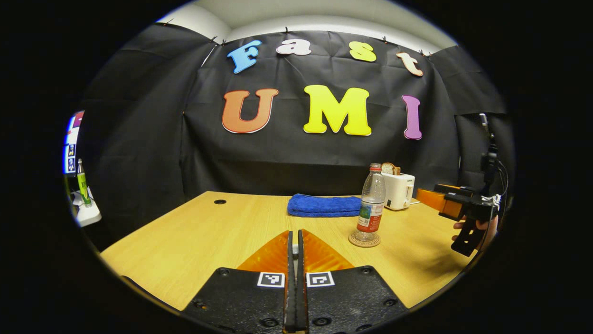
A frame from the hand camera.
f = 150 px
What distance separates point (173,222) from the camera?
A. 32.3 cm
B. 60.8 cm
A

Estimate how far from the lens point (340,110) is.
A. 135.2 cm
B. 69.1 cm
B

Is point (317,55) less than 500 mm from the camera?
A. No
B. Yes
A

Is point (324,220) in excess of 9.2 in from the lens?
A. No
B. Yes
B

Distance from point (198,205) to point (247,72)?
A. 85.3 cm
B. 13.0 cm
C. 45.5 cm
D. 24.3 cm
A

